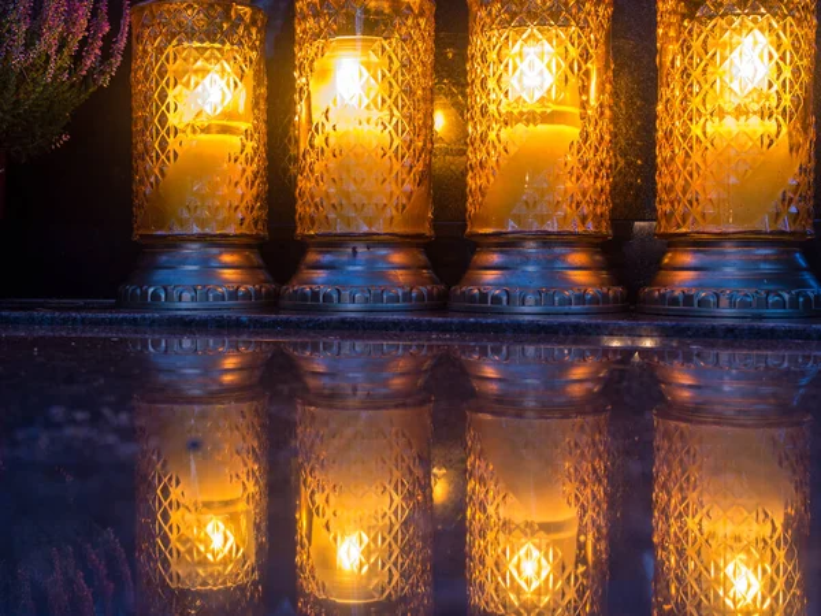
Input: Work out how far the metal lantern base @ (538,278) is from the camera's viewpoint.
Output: ~99.6 cm
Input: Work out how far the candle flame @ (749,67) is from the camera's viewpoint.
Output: ~98.2 cm
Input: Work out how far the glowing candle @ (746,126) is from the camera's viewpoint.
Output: ~98.4 cm
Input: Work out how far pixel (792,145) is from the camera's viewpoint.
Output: ~98.6 cm
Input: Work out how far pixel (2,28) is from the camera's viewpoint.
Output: ~104.3 cm
